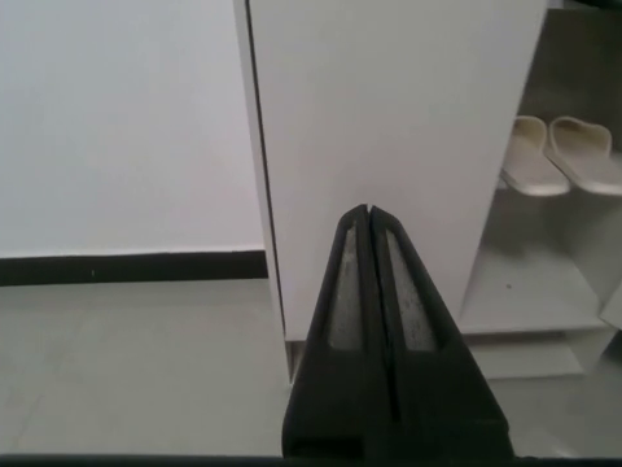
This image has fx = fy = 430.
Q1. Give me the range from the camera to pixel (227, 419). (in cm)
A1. Pixel (227, 419) has a depth from the camera of 61.1 cm.

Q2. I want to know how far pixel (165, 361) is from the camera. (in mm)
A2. In camera coordinates, pixel (165, 361) has a depth of 686 mm.

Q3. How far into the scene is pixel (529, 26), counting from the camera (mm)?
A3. Pixel (529, 26) is at a depth of 314 mm.

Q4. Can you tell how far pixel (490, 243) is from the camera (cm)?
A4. The estimated depth of pixel (490, 243) from the camera is 67.3 cm.

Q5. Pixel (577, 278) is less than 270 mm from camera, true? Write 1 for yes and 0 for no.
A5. 0

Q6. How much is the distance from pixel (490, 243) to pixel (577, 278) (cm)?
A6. Pixel (490, 243) and pixel (577, 278) sit about 13.4 cm from each other.

